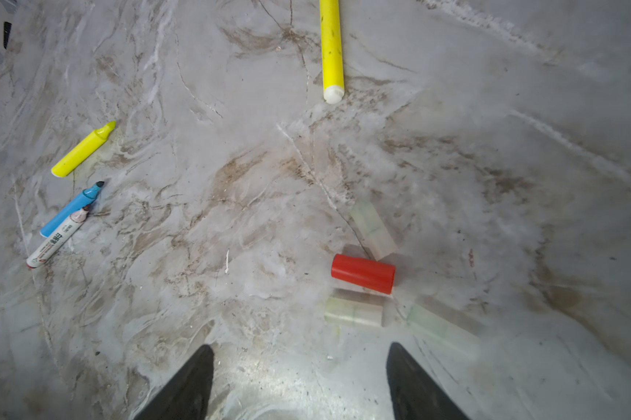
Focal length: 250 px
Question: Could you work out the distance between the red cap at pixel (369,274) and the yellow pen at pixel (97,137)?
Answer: 0.346 m

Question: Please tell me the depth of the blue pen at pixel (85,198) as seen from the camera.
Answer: 0.289 m

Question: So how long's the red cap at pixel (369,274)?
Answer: 0.038 m

